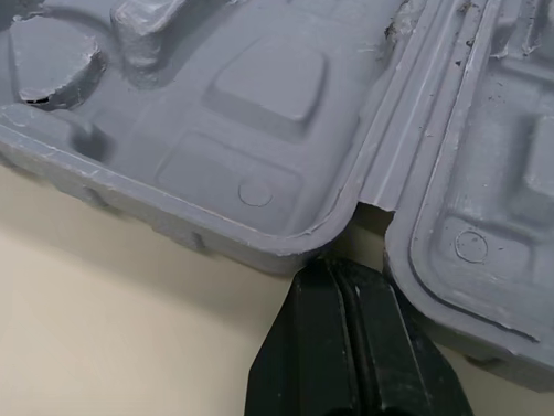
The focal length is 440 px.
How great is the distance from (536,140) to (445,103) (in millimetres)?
26

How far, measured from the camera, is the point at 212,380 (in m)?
0.089

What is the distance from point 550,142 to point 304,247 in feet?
0.228

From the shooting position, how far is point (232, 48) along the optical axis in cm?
12.6

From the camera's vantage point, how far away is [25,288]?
0.099 metres

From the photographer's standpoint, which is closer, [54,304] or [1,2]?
[54,304]

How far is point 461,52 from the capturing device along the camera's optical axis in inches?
4.17

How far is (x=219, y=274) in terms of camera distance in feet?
0.323

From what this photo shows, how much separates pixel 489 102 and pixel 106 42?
10.5 cm

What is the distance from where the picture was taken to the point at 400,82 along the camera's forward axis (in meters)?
0.099

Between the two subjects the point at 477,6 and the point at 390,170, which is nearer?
the point at 390,170

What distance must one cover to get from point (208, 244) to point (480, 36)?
8.5 cm

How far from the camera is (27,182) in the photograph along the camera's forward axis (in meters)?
0.110

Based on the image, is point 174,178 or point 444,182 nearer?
point 444,182

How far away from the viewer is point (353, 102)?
11.7cm

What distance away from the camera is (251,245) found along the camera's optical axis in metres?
0.079

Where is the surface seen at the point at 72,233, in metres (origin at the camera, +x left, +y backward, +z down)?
(0.049, -0.104, 0.006)

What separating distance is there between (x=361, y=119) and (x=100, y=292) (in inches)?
2.89

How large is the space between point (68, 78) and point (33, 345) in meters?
0.065

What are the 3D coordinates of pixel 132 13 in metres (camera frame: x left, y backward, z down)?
(0.036, -0.113, -0.049)

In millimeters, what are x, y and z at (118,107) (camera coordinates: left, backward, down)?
(41, -115, -26)
